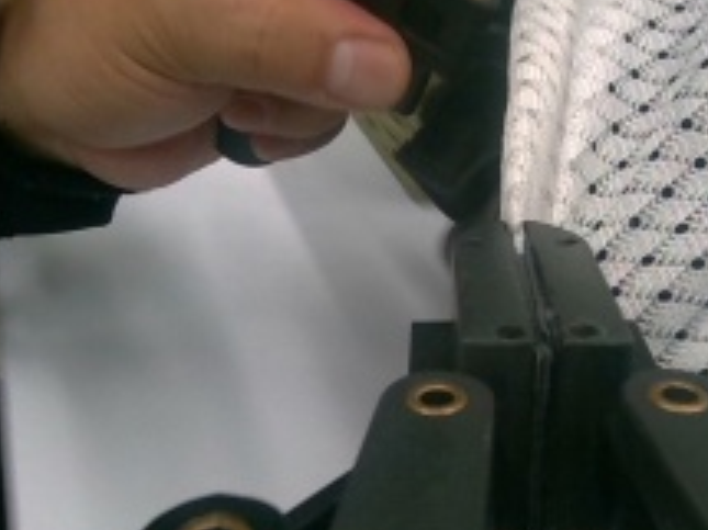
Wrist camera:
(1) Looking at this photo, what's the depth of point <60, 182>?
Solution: about 0.224m
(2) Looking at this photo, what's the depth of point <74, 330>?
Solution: about 0.291m
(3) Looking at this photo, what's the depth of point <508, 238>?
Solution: about 0.112m
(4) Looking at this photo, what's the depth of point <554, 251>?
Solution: about 0.098m
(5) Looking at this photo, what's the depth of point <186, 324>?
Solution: about 0.294m
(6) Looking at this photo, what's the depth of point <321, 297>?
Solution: about 0.305m
